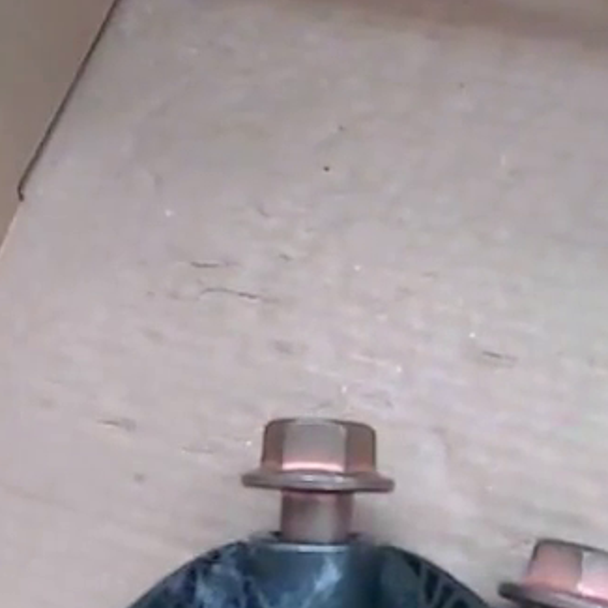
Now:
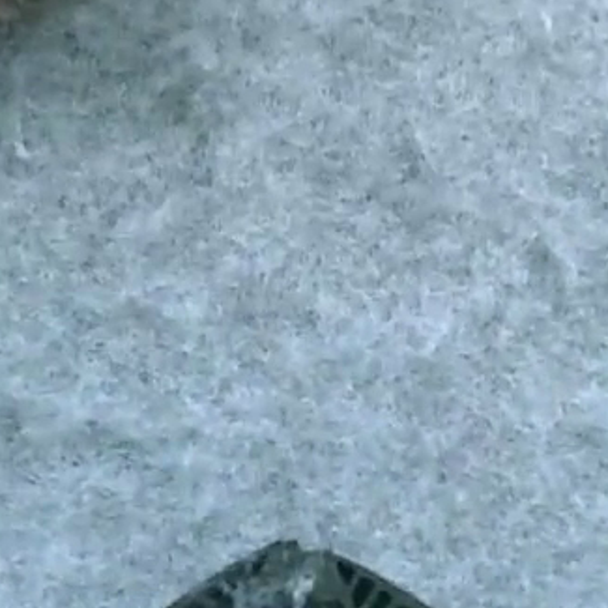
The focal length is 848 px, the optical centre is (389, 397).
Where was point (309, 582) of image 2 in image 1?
moved
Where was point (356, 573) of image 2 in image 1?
on the gripper
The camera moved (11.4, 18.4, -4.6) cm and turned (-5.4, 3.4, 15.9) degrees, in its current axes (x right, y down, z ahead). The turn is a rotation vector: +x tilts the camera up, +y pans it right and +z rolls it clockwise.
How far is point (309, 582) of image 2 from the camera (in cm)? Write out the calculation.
Same point in image 1: it moved, so can't triangulate
Estimated depth ~ 10.9 cm
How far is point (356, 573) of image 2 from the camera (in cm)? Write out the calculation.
Same point in image 1: it moves with the camera, so can't triangulate
Estimated depth ~ 11.6 cm
